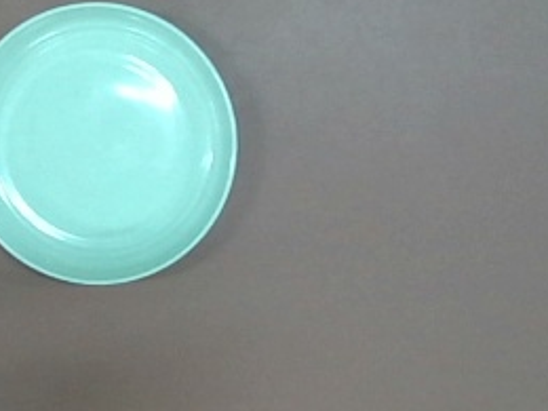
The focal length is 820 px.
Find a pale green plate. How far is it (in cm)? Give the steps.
Pixel: (98, 121)
Endpoints: (96, 3), (96, 283)
Size in the image = 283 - 3 = 280 px
Actual size: about 19.8 cm
Distance = focal length * actual size / size in the image = 820 * 19.8 / 280 = 58.0 cm
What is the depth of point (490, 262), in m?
0.606
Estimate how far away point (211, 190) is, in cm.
59.2
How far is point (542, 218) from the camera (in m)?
0.599
